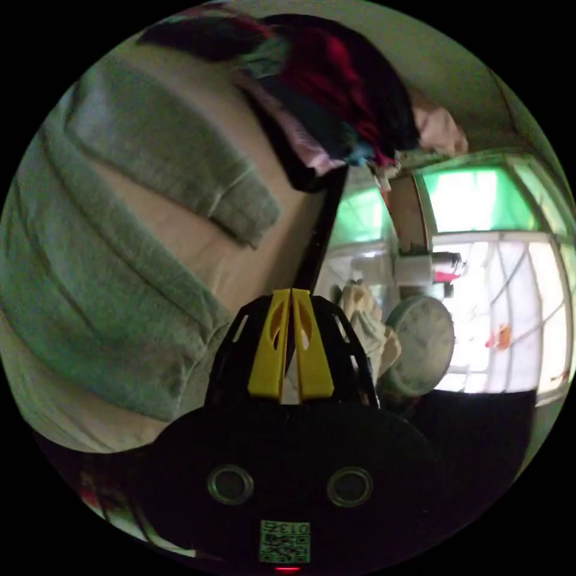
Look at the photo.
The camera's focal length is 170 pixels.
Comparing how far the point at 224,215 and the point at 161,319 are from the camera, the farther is the point at 224,215.
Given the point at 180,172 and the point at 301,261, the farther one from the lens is the point at 301,261.
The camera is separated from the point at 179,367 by 20.0 cm.
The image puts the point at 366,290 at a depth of 42.7 cm.
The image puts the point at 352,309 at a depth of 39.9 cm.
